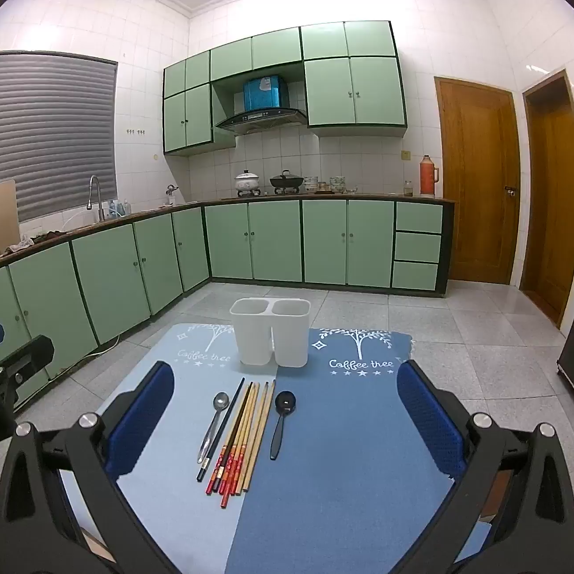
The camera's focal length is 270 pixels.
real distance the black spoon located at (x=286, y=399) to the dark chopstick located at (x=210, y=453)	0.157 meters
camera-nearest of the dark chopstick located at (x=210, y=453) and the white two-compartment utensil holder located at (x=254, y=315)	The dark chopstick
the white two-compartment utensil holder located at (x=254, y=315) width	0.141 meters
